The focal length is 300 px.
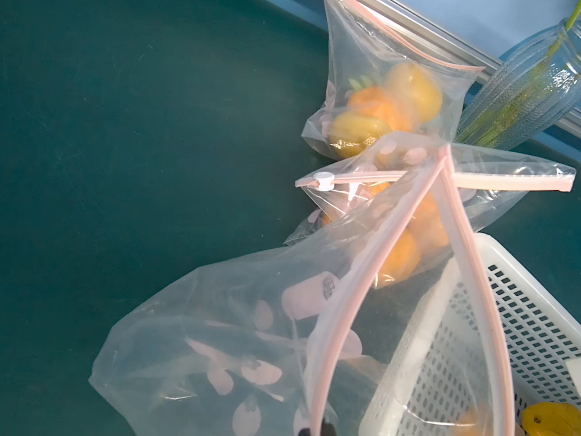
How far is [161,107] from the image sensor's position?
0.348 meters

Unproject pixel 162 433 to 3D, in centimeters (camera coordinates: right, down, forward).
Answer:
(-10.6, 16.9, 24.6)

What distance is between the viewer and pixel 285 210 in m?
0.347

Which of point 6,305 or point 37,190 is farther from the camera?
point 37,190

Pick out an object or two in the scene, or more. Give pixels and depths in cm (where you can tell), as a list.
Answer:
- white slider (323, 182): 28.6 cm
- empty bag (216, 341)

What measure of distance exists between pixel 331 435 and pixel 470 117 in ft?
1.536

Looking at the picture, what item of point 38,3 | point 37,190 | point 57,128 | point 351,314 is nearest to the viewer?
point 351,314

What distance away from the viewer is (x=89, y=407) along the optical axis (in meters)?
0.231

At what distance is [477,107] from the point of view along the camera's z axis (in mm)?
418

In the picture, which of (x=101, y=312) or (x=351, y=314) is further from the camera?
(x=101, y=312)

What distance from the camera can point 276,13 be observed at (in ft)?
1.520

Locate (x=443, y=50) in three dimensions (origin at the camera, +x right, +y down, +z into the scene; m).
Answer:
(0.233, -0.234, 0.465)

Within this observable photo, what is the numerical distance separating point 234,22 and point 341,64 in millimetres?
150

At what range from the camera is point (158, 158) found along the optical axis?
32.5 centimetres

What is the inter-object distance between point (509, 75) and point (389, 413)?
0.401 metres

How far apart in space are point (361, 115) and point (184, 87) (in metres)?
0.202

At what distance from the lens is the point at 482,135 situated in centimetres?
42.0

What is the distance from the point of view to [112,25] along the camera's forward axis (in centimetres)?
36.8
